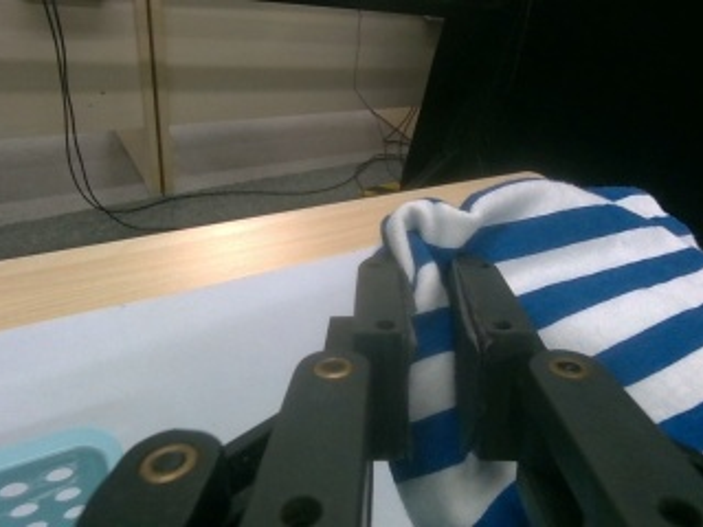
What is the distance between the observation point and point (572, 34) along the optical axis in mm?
1163

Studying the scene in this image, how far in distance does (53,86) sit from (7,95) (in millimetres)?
95

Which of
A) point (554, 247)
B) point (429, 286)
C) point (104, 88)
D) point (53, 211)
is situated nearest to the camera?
point (429, 286)

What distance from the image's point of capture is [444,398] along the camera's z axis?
3.58 inches

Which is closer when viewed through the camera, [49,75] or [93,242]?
[49,75]

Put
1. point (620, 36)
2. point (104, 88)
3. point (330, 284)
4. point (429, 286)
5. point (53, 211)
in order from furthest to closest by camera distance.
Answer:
point (53, 211)
point (104, 88)
point (620, 36)
point (330, 284)
point (429, 286)

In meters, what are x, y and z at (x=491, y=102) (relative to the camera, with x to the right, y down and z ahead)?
(0.417, -0.482, 1.399)

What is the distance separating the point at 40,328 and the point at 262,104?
1.283m

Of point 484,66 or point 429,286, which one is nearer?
point 429,286

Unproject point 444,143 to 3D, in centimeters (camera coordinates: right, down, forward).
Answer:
(29.5, -37.7, 148.9)

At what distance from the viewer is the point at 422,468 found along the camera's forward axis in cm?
8.9

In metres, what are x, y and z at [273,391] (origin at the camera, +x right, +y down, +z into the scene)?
(-0.052, 0.086, 0.323)

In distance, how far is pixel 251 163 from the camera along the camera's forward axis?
1729 mm

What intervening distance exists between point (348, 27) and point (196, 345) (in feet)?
4.469

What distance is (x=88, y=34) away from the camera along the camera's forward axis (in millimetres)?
1148

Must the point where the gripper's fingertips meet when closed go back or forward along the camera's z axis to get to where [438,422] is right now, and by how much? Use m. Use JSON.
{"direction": "back", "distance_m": 0.023}

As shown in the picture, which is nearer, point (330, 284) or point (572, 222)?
point (572, 222)

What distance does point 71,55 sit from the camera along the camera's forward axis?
115.6cm

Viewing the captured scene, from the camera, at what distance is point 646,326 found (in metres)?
0.107

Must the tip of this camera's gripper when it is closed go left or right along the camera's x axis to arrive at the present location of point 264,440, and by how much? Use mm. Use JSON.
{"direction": "left", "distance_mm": 28}

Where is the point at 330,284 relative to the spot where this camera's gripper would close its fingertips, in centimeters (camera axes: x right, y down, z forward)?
(-3.4, 1.1, 30.0)

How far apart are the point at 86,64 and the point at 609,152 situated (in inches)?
50.71

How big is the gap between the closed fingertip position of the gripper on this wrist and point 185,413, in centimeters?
23.9

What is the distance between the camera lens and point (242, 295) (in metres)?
0.384

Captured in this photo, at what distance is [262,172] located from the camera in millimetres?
1750

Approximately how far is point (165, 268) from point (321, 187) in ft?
4.448

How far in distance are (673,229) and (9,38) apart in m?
1.342
